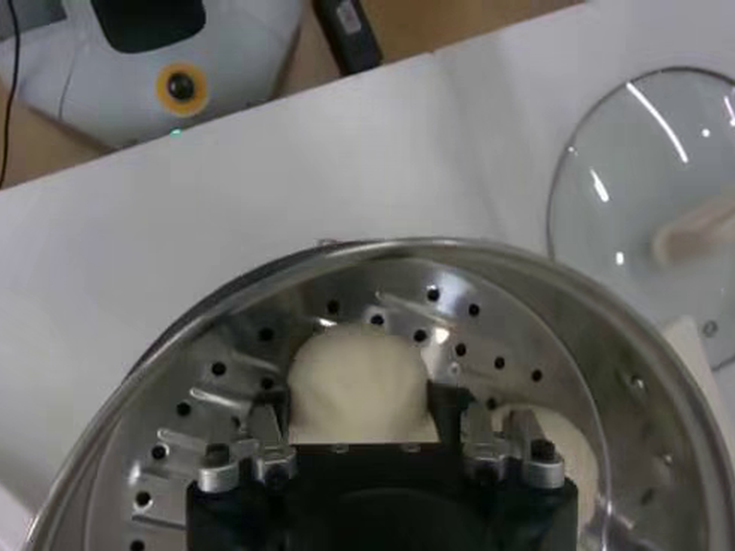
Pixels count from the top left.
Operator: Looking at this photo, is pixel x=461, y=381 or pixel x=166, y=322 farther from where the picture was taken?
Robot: pixel x=166, y=322
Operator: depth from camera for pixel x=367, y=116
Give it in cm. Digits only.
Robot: 40.2
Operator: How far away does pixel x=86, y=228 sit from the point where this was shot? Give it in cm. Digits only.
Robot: 34.4
